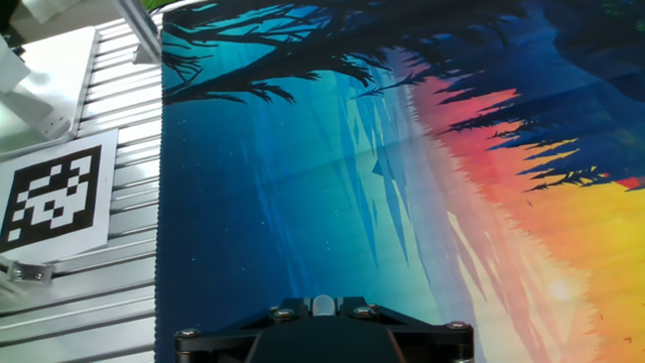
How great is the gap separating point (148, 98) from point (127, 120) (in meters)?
0.051

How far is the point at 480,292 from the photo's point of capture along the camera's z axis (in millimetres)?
474

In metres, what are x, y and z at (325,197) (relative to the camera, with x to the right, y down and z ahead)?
(-0.002, 0.011, 0.578)

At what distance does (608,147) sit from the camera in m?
0.530

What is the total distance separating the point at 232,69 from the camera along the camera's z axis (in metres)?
0.749

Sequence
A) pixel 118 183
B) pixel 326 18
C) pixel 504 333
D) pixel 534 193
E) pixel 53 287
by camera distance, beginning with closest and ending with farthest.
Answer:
pixel 504 333 → pixel 534 193 → pixel 53 287 → pixel 118 183 → pixel 326 18

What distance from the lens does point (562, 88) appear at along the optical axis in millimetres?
589

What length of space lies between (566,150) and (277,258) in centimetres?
36.5

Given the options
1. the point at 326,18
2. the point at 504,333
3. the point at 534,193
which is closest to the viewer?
the point at 504,333

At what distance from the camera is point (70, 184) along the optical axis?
2.253 feet

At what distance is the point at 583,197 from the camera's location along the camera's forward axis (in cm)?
50.5

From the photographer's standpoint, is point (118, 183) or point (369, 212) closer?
point (369, 212)

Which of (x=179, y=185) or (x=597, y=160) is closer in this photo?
(x=597, y=160)

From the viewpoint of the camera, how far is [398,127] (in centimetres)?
61.1

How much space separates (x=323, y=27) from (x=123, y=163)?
384mm

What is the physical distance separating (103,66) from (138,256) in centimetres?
42.5

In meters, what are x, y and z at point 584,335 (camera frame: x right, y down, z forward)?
(0.244, 0.139, 0.432)

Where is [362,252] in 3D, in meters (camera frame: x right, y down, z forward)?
(0.041, 0.075, 0.526)

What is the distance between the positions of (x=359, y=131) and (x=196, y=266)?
0.906 ft

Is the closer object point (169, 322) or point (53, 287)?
point (169, 322)

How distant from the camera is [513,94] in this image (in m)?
0.601

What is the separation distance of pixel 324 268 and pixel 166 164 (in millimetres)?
297

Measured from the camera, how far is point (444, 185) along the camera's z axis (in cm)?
55.0
